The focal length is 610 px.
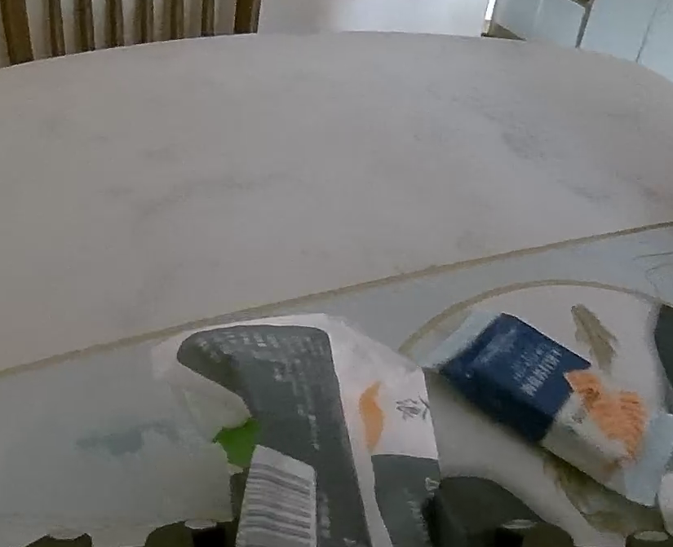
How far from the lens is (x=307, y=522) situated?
0.353 ft

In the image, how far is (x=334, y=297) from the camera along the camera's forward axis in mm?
251

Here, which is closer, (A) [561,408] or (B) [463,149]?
(A) [561,408]

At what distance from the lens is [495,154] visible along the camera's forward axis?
36.6 centimetres

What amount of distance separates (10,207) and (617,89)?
50.8 centimetres

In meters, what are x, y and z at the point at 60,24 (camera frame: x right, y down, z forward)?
(-0.464, -0.433, 0.904)

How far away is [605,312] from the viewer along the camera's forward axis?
0.879 ft

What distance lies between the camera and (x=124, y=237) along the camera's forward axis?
0.266 meters

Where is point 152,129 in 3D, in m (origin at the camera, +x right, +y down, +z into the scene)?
(-0.107, -0.086, 0.342)

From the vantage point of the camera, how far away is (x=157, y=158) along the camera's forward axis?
317mm

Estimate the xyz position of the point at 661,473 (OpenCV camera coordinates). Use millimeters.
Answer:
(117, 69, 188)

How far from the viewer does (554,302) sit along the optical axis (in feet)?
0.877

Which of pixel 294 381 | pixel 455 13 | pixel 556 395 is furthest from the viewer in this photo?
pixel 455 13

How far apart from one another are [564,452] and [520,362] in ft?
0.123

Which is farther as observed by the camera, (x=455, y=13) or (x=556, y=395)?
(x=455, y=13)

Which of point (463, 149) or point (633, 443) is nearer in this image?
point (633, 443)

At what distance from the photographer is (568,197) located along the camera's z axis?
342 mm

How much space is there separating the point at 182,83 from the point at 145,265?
18.6cm

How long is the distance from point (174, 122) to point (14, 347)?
0.183 meters

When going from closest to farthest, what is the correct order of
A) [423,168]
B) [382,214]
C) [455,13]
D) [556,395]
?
1. [556,395]
2. [382,214]
3. [423,168]
4. [455,13]

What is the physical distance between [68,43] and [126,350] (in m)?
0.934

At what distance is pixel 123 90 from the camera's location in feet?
1.240

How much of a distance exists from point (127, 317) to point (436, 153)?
0.683 ft
